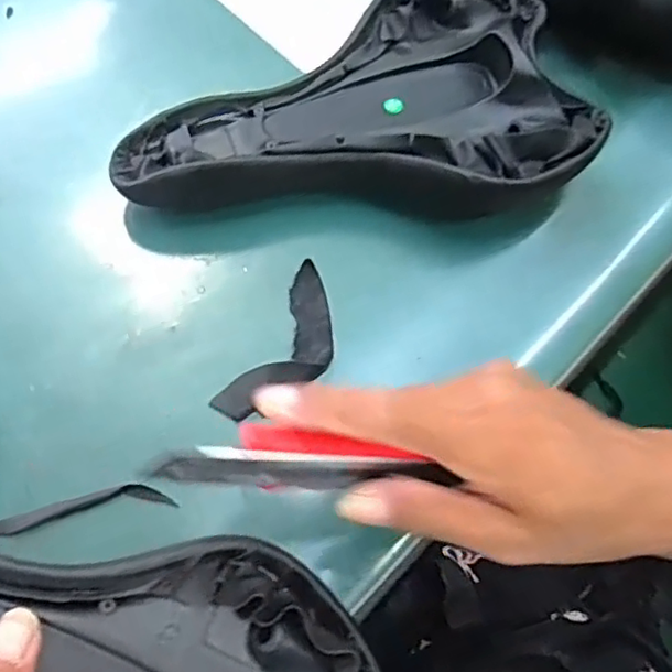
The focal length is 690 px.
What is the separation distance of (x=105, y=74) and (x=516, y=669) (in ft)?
1.462

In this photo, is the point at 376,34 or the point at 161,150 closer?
the point at 161,150

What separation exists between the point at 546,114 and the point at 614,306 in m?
0.112

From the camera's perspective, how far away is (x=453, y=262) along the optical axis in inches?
15.51

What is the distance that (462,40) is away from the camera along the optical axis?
0.406m

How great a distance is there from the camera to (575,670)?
0.436 m

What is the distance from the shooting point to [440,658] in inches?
17.49

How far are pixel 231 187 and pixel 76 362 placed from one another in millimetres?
125

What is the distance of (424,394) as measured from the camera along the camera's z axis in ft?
0.792

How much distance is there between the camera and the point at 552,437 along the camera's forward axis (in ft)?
0.798

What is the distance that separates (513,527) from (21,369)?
0.247 metres

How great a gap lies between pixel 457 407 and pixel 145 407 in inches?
6.69

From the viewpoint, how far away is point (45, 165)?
15.25 inches

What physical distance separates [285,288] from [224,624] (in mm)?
175

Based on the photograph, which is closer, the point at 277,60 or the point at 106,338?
the point at 106,338

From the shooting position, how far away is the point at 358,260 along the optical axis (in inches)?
15.19

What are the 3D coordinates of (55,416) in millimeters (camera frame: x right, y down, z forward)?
(-143, 41, 334)

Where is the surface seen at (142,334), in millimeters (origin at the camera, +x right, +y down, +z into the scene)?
(-103, -1, 354)

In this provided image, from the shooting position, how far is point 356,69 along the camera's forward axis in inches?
15.49

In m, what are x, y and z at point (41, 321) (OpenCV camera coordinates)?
(-0.158, -0.008, 0.352)
